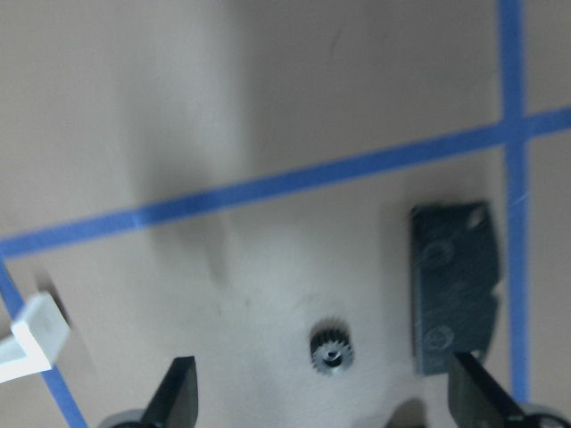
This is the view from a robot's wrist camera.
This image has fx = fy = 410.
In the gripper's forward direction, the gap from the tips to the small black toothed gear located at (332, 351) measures 1.8 inches.
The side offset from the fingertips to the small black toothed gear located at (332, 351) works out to 0.4 inches to the right.
